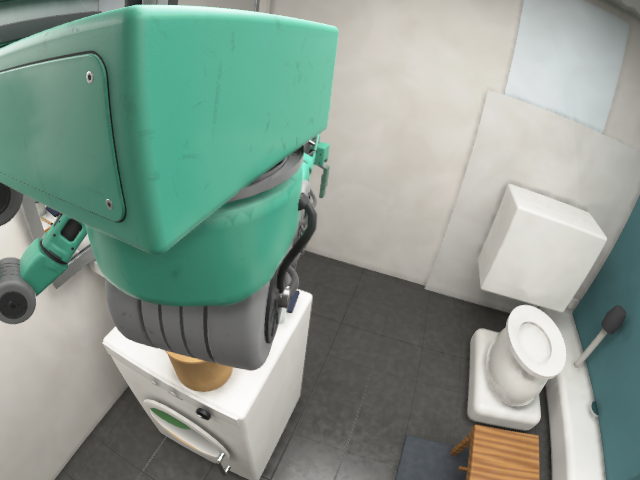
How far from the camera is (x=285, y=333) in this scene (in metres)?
1.132

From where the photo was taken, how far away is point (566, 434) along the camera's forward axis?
53.91 inches

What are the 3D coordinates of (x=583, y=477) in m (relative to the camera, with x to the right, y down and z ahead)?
(1.470, 1.325, 1.097)

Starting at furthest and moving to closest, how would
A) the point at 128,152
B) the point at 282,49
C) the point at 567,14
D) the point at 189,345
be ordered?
1. the point at 567,14
2. the point at 189,345
3. the point at 282,49
4. the point at 128,152

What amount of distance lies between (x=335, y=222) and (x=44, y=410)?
2379mm

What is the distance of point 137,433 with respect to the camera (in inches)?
55.82

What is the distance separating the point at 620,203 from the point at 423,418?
2049 millimetres

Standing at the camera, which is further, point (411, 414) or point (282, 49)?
point (411, 414)

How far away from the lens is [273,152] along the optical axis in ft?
0.538

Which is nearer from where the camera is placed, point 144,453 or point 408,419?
point 144,453

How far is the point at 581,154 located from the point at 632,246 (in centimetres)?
74.2

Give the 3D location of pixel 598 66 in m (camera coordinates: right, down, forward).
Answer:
(1.768, -1.102, 1.383)

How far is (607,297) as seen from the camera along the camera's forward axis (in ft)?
5.746

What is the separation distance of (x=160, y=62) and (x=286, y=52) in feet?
0.272

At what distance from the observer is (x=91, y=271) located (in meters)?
1.256

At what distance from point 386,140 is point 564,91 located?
129.4cm

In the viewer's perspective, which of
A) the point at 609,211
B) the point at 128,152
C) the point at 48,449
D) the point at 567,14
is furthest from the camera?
the point at 609,211

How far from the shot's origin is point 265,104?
0.140 m

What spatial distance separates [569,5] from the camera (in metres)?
1.267

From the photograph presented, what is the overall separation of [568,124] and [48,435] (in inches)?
135.07

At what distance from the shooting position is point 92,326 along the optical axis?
131.1cm

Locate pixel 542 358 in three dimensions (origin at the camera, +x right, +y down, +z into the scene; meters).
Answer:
(1.276, 0.680, 1.532)

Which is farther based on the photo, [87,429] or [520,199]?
[520,199]
